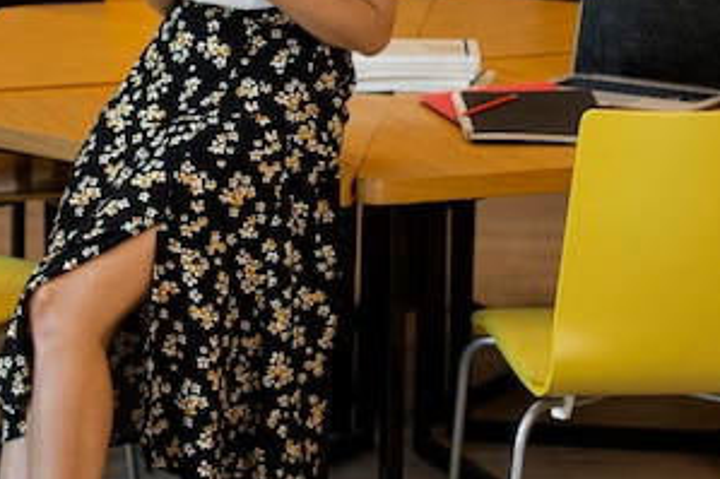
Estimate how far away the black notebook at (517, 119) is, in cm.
320.6
